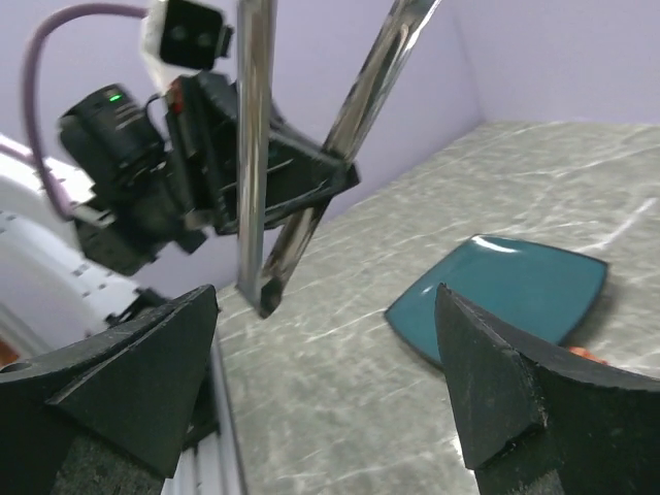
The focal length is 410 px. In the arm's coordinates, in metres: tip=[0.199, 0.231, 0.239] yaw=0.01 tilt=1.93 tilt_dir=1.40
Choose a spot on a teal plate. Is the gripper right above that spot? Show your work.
Teal plate: at (539, 288)
Spot straight below the gripper: below the picture
Offset right in the picture ≈ 0.123 m
Offset up in the picture ≈ 0.217 m
Picture right, in the arm's axes = (cos(yaw), sin(yaw)) = (cos(0.01), sin(0.01)) = (1.000, 0.010)
Picture up, in the arm's axes = (-sin(yaw), cos(yaw)) = (-0.010, 1.000)
Move = offset right * picture right + offset up * picture up = 0.123 * (1.000, 0.010) + 0.217 * (-0.010, 1.000) = (0.121, 0.218) m
Target = tip + move = (0.199, 0.231) + (0.121, 0.218) = (0.320, 0.449) m
Distance to move = sqrt(0.121^2 + 0.218^2) = 0.249 m
Lined up (within 0.02 m)? 0.249 >= 0.02, so no
